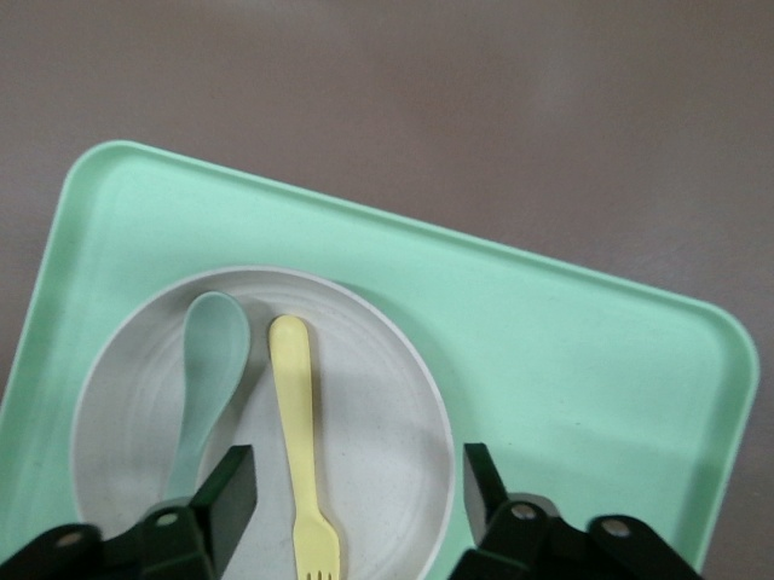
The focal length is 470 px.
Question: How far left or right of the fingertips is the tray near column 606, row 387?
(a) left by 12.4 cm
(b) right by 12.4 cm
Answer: b

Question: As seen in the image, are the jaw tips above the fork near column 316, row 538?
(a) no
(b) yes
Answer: b

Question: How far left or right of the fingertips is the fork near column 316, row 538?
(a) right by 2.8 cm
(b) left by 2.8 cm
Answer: b

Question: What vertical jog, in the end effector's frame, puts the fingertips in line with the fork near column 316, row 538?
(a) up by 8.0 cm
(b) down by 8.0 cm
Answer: b

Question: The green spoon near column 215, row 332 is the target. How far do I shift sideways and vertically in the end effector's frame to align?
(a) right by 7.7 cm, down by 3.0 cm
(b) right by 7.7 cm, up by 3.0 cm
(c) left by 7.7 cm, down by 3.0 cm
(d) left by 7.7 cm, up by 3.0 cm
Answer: d

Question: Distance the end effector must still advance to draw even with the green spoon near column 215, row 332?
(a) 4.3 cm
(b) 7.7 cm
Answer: b

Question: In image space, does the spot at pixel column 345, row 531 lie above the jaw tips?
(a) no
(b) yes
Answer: a

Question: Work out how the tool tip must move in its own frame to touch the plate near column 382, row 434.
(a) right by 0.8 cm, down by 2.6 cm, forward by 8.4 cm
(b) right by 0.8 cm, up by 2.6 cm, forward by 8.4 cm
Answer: a

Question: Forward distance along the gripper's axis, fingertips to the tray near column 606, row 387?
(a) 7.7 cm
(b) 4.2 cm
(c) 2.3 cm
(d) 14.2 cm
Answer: a

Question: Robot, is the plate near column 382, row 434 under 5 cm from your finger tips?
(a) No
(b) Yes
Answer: a

